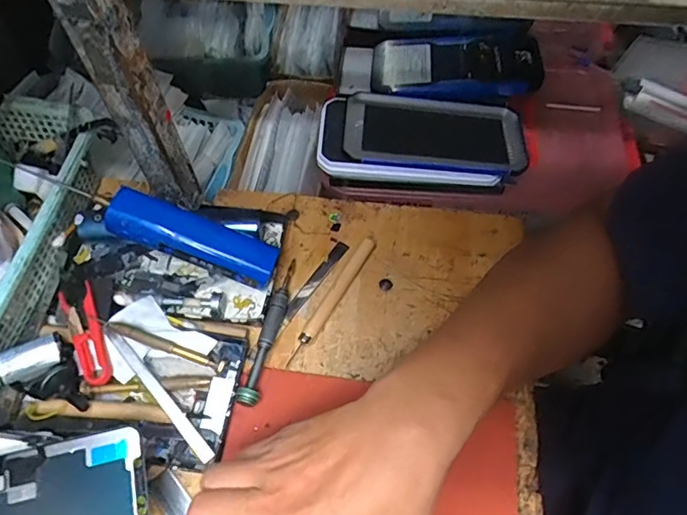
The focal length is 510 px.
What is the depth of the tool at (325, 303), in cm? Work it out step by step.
Opposite edges: (373, 238), (286, 366)
Actual span across the line of sight: about 12.8 cm
Span in the image = sqrt((373 - 286)^2 + (366 - 238)^2) = 155 px
Distance = focal length * actual span / span in the image = 510 * 12.8 / 155 = 42.1 cm
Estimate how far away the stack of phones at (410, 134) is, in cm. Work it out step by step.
Opposite edges: (317, 136), (526, 150)
Actual span across the line of sight: about 20.9 cm
Span in the image = sqrt((526 - 317)^2 + (150 - 136)^2) = 209 px
Distance = focal length * actual span / span in the image = 510 * 20.9 / 209 = 51.0 cm
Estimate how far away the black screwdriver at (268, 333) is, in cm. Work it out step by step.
Opposite edges: (292, 261), (244, 405)
Actual span across the line of sight: about 12.1 cm
Span in the image = sqrt((292 - 244)^2 + (405 - 261)^2) = 152 px
Distance = focal length * actual span / span in the image = 510 * 12.1 / 152 = 40.6 cm
